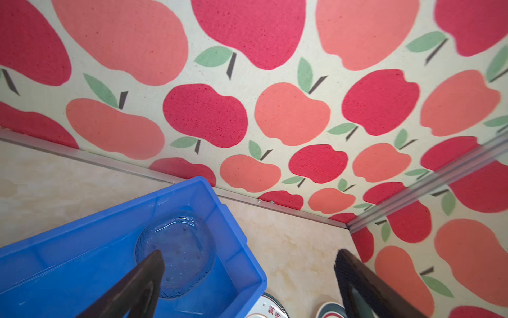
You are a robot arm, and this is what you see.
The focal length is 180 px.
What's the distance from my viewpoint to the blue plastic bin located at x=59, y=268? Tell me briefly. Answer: Estimated at 26.9 centimetres.
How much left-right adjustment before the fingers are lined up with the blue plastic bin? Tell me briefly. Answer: Around 28.7 centimetres to the left.
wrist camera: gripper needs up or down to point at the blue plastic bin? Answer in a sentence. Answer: Camera frame says down.
